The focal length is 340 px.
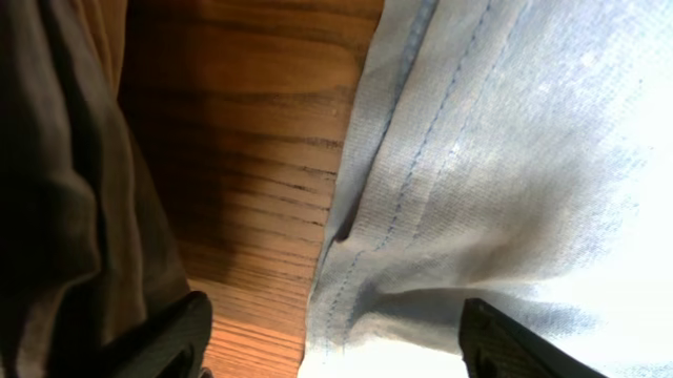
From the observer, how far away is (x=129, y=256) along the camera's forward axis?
0.07 meters

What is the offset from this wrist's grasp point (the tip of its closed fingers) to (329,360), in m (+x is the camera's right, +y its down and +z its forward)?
(-0.002, 0.040, 0.051)

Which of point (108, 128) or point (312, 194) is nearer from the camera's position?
point (108, 128)

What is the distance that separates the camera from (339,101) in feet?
0.28

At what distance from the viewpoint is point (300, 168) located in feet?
0.33

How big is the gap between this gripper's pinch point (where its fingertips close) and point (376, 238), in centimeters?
2.4

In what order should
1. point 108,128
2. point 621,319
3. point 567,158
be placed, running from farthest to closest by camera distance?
point 621,319 > point 567,158 > point 108,128

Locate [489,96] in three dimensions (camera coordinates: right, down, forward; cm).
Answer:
(3.4, -2.1, 7.5)

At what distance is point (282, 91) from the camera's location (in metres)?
0.09

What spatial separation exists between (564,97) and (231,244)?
4.30 inches

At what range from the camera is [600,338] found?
0.359 ft

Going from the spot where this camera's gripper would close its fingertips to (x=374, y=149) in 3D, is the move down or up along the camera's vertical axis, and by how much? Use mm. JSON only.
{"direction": "up", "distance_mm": 44}

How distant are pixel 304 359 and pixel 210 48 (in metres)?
0.13

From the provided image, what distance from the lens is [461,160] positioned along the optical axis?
85mm

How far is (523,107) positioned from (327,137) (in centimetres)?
4.7

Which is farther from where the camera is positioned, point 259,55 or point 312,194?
point 312,194

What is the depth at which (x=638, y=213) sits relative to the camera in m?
0.08

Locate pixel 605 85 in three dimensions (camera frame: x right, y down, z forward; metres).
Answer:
(0.056, -0.022, 0.070)

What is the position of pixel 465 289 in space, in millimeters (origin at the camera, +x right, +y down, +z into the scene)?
(41, 32, 108)

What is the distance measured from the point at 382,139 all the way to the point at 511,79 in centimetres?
3.2

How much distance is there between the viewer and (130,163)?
64 millimetres

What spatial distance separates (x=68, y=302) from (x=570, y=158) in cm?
10.9

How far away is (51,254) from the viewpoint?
5.8 centimetres

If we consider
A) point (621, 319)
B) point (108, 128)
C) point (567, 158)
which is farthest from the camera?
point (621, 319)

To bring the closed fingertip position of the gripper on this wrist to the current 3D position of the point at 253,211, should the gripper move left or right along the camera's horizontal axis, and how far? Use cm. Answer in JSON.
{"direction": "left", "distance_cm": 2.7}

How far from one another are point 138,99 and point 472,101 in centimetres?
9.0

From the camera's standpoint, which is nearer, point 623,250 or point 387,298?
point 623,250
